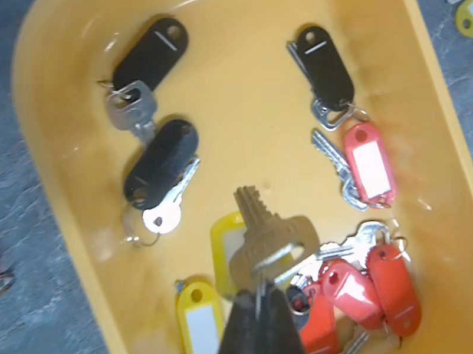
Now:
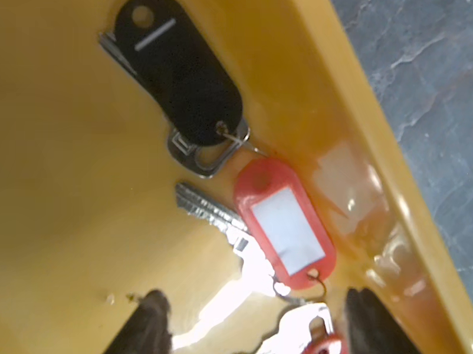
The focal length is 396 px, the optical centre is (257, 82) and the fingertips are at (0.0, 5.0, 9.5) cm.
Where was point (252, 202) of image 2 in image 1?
[353, 148]
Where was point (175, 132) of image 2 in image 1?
[316, 101]
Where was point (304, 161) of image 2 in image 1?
[388, 125]
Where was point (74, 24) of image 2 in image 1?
[276, 36]
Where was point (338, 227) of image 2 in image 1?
[401, 169]
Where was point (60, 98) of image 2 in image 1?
[263, 72]
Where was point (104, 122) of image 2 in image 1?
[279, 88]
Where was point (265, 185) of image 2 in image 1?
[362, 139]
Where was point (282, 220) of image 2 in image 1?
[368, 162]
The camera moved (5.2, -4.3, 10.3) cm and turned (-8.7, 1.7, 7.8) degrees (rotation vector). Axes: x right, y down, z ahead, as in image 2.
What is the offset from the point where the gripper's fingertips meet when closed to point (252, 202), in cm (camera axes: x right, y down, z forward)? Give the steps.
Same point in image 1: (353, 148)
Lens distortion: small
With the camera's turn undone = (353, 148) rotated by (8.7, -1.7, -7.8) degrees = (344, 75)
Parallax in y = 75 - 202 = -127 px
Pixels from centre = 75 - 82 = -7 px
Depth = (focal length × move down - pixels from centre × move ahead) / parallax = (396 × (-4.3) - (-7) × 10.3) / (-127) = (-1702.8 - (-72.1)) / (-127) = -1630.7 / (-127) = 12.8 cm
Right of the camera ≈ -0.2 cm
Down from the camera ≈ 3.6 cm
Offset = (right, down, depth) - fingertips = (-0.2, 3.6, 12.8) - (0.0, 5.0, 9.5) = (-0.2, -1.4, 3.3) cm
Between the fingers? no
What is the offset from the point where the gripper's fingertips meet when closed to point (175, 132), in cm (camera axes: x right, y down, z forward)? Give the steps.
Same point in image 1: (316, 101)
Lens distortion: small
With the camera's turn undone = (316, 101) rotated by (8.7, -1.7, -7.8) degrees = (302, 34)
Parallax in x = 302 - 175 = 127 px
Pixels from centre = 302 - 257 = 45 px
Depth = (focal length × move right - pixels from centre × move ahead) / parallax = (396 × 5.2 - 45 × 10.3) / 127 = (2059.2 - 463.5) / 127 = 1595.7 / 127 = 12.6 cm
Right of the camera = (x - centre x) × depth / focal length = (175 - 257) × 12.6 / 396 = -2.6 cm
Down from the camera = (y - centre y) × depth / focal length = (132 - 82) × 12.6 / 396 = 1.6 cm
Offset = (right, down, depth) - fingertips = (-2.6, 1.6, 12.6) - (0.0, 5.0, 9.5) = (-2.6, -3.4, 3.1) cm
Between the fingers? no
